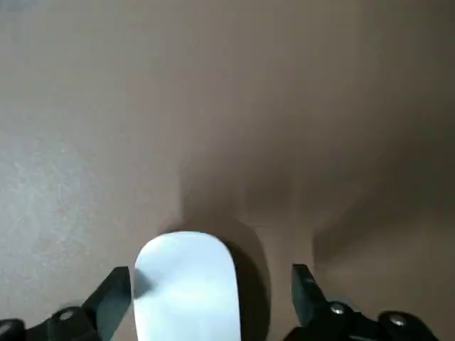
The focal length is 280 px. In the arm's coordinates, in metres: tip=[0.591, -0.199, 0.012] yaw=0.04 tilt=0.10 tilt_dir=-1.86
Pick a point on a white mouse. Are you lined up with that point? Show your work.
White mouse: at (185, 284)
Going straight down, the gripper lands at: (213, 268)
Gap right in the image ≈ -0.013 m
Gap up in the image ≈ -0.003 m
Image right, in the arm's axes = (cos(yaw), sin(yaw)) = (cos(0.04), sin(0.04)) = (0.999, 0.040)
Image up, in the arm's axes = (-sin(yaw), cos(yaw)) = (-0.040, 0.999)
Move = gap right · image right + gap up · image up = -0.013 · (0.999, 0.040) + (-0.003) · (-0.040, 0.999) = (-0.013, -0.004) m
Target = tip + move = (0.591, -0.199) + (-0.013, -0.004) = (0.578, -0.203) m
Length of the move = √((-0.013)² + (-0.004)²) = 0.014 m
Lined up (within 0.02 m)? 0.014 < 0.02, so yes
